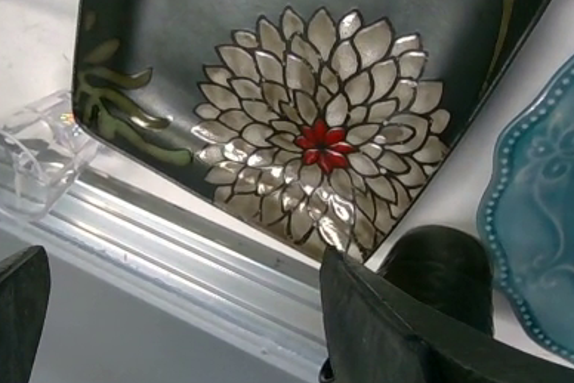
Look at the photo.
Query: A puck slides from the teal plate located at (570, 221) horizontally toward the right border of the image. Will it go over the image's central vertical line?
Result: no
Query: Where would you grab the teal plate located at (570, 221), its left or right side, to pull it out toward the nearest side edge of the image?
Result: right
